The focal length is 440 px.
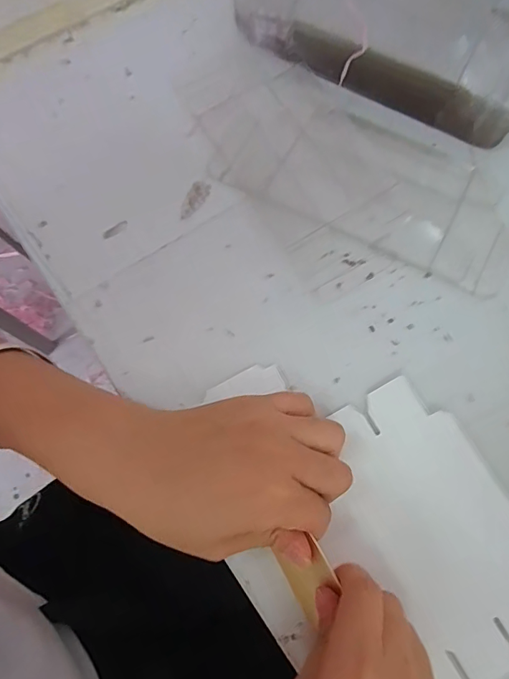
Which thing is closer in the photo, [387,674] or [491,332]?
[387,674]

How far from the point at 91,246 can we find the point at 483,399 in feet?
0.850

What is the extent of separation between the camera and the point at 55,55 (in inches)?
14.22

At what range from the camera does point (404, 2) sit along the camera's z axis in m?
0.313

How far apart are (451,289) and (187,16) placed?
28.0cm

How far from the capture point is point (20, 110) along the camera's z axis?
349mm

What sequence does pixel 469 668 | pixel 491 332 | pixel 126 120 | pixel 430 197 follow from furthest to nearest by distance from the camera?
1. pixel 126 120
2. pixel 430 197
3. pixel 491 332
4. pixel 469 668

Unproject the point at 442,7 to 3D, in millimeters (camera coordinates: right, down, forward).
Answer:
(123, -207, 309)

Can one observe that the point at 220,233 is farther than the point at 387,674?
Yes

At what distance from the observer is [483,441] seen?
0.778ft

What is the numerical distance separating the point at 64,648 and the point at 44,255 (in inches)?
10.41

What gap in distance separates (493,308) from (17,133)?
1.114 feet

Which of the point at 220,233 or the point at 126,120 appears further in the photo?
the point at 126,120

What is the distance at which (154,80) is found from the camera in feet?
1.152

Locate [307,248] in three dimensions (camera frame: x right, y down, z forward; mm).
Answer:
(35, -54, 290)

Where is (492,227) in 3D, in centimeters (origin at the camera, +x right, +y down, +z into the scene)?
(15.5, -6.9, 28.6)

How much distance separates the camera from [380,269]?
0.282 metres

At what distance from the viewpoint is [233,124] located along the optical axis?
328 millimetres

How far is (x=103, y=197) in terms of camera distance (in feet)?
1.040

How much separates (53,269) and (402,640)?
0.283 metres

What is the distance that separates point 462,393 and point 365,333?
0.068 m

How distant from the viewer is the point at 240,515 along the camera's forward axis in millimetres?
179

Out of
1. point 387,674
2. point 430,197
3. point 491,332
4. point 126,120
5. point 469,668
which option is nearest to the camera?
point 387,674
